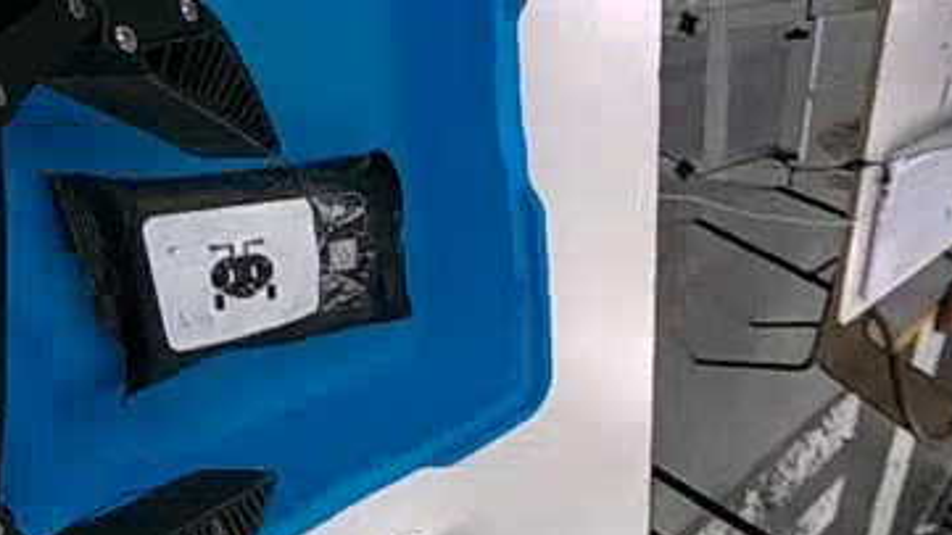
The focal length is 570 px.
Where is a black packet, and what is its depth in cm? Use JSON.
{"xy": [238, 259], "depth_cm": 23.4}
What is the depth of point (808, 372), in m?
2.876
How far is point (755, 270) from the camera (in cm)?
220.1
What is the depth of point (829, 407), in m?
3.236
